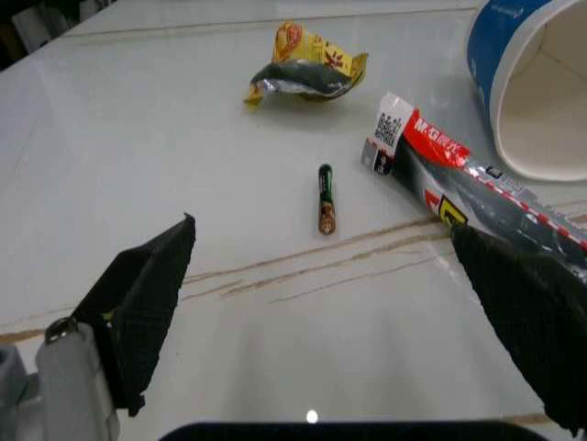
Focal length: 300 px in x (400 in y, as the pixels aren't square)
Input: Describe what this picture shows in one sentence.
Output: A gripper with two black fingers is over a white veined surface holding a small battery, a crumpled yellow wrapper, a black, red and white package and a tipped blue and white cup.
Input: Compare pixel (572, 175) with the red-and-white tube at (458, 175): which one is closer to the camera?
Output: The red-and-white tube at (458, 175) is closest.
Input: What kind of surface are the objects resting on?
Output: They are on a glossy white surface with brown, marble-like veins.
Input: Determine whether the tipped blue paper cup at (526, 83) is positioned farther from the camera than the yellow snack wrapper at (306, 69).
Output: Nope.
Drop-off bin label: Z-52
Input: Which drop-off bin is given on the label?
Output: Bin Z-52
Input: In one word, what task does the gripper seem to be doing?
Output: Grasping
